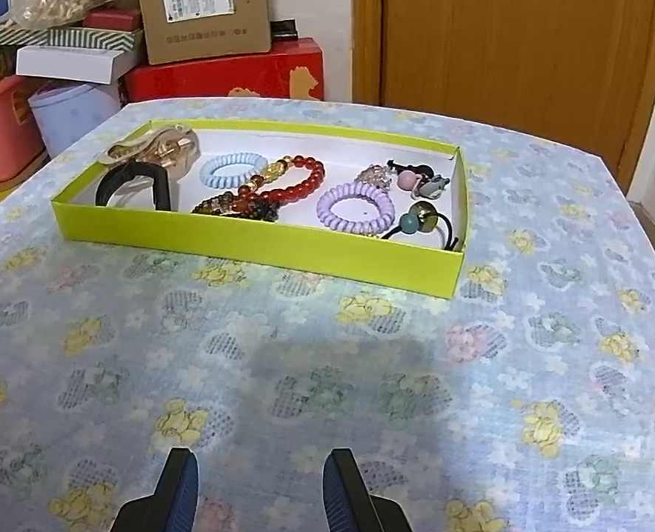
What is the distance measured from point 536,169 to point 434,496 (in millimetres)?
345

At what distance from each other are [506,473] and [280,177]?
0.27 meters

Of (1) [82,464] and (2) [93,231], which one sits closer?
(1) [82,464]

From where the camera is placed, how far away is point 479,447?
18.4 cm

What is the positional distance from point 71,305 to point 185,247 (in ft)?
0.26

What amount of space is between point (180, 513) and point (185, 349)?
0.14 meters

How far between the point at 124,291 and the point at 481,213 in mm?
257

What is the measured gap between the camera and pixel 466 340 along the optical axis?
9.15 inches

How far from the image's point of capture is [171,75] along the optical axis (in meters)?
0.81

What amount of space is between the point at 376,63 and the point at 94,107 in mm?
622

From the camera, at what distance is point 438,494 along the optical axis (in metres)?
0.17

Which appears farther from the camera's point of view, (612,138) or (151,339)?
(612,138)

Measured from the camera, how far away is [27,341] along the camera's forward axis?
22.0 cm

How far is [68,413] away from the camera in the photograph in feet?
0.61

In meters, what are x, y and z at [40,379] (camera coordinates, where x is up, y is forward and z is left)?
(-0.056, 0.200, 0.150)

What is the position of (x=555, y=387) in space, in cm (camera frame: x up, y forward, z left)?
(-5.7, 21.0, -12.0)

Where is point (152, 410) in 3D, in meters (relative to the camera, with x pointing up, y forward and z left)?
(-0.065, 0.189, 0.080)

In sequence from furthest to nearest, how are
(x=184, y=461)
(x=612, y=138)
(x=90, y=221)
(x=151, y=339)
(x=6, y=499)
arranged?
(x=612, y=138)
(x=90, y=221)
(x=151, y=339)
(x=6, y=499)
(x=184, y=461)

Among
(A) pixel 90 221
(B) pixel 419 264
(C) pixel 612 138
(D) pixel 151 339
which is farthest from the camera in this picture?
(C) pixel 612 138

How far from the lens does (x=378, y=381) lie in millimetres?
210

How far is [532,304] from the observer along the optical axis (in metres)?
0.26

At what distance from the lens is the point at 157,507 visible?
0.08 metres

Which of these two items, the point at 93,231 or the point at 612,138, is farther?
the point at 612,138
